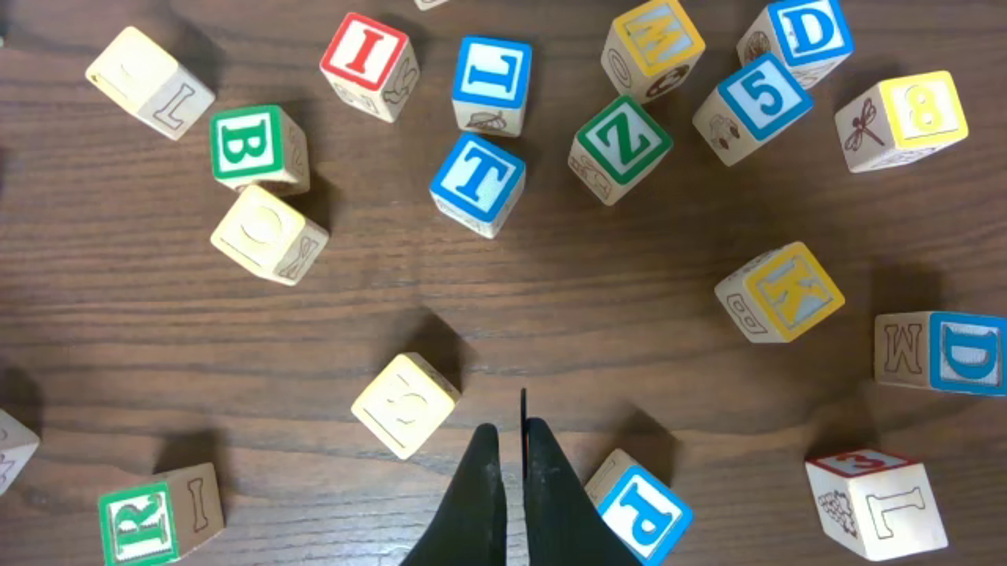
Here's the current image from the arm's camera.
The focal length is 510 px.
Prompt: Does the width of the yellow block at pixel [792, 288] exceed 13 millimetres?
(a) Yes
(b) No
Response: (a)

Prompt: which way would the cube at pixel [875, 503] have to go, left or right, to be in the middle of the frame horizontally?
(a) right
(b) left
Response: (b)

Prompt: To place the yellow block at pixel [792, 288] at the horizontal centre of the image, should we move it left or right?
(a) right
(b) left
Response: (b)

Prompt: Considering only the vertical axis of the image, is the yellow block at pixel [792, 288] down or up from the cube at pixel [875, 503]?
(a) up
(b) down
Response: (a)

